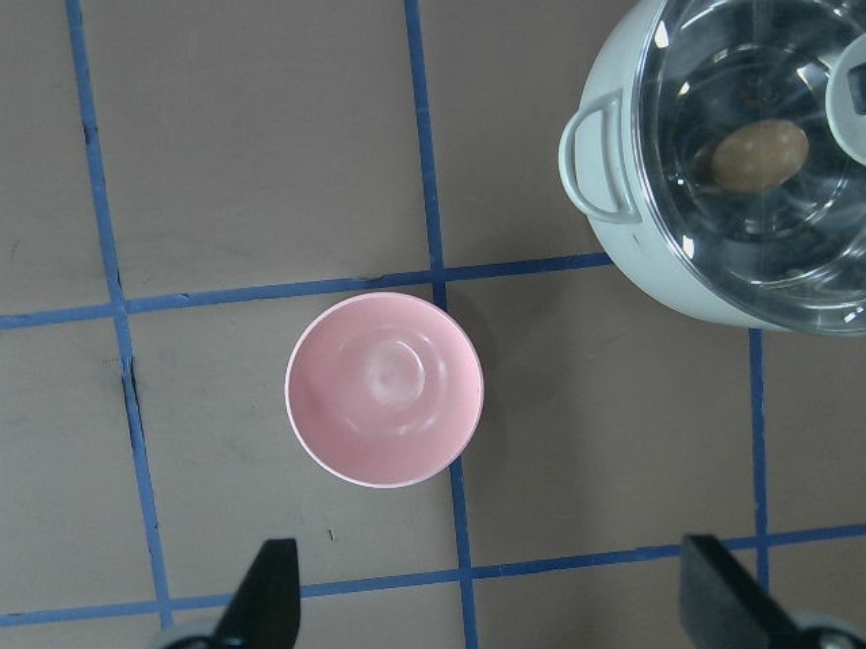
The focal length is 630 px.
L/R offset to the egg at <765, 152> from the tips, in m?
right: 0.193 m
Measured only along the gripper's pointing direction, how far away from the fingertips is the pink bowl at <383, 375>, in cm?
30.7 cm
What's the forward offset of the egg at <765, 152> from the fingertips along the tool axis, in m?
0.246 m
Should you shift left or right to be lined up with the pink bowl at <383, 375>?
left
